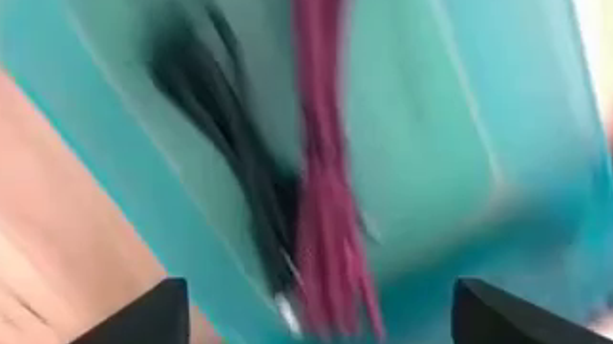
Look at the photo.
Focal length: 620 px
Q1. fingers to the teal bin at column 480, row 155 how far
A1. 16.5 centimetres from the fingertips.

